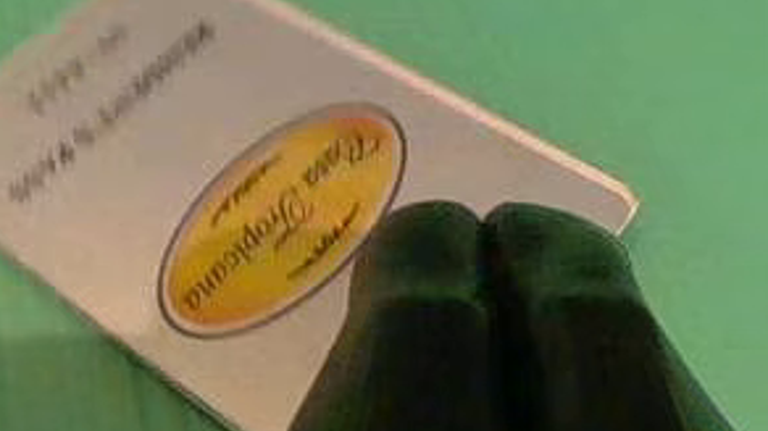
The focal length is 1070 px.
How far does the yellow oval logo extend at its longest?
A. 5 centimetres
B. 4 centimetres

B

